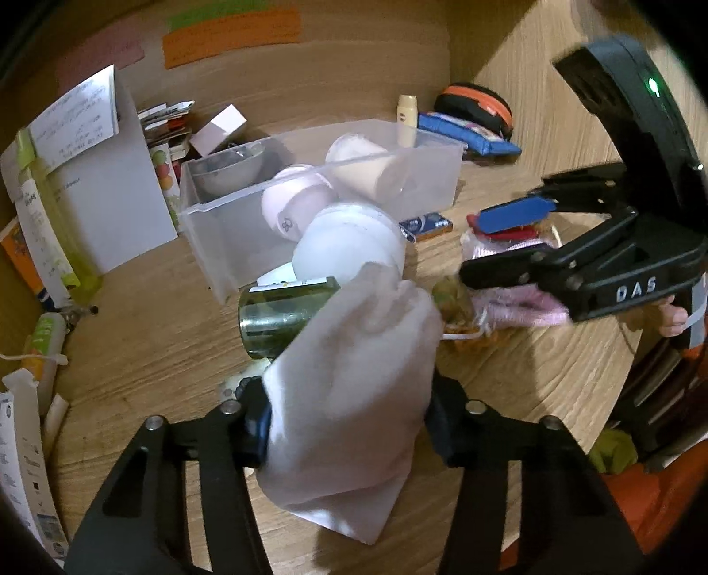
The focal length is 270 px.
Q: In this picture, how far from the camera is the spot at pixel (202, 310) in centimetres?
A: 18.2
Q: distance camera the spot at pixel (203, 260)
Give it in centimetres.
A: 15.7
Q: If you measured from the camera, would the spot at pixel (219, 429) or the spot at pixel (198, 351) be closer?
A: spot at pixel (219, 429)
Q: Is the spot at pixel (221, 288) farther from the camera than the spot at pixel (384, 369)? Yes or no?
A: yes
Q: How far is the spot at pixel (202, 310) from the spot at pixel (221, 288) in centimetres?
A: 2.5
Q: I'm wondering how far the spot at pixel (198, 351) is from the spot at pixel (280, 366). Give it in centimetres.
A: 11.0
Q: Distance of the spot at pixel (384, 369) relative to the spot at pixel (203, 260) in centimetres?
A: 13.8
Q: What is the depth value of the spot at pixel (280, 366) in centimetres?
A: 8.1
